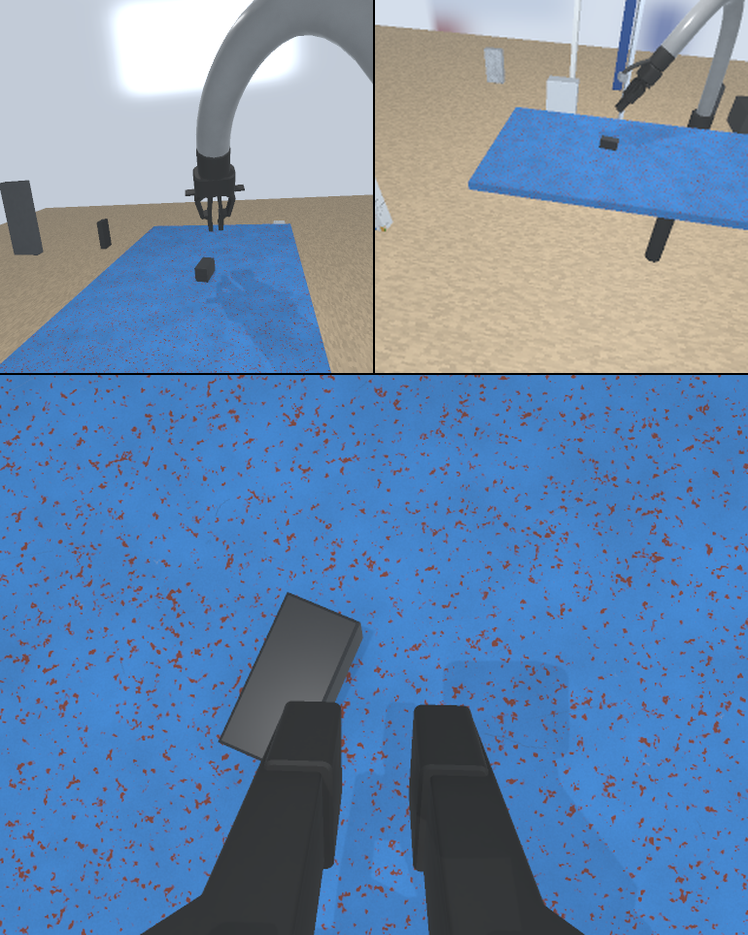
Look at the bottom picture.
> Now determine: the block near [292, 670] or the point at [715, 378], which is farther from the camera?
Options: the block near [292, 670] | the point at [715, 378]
the point at [715, 378]
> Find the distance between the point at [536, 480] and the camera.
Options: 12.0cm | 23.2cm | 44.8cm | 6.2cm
23.2cm
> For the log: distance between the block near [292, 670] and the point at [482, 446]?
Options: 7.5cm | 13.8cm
13.8cm
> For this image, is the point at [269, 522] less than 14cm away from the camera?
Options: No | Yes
No
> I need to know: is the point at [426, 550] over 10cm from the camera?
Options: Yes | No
Yes
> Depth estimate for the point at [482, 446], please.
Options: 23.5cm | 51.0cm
23.5cm
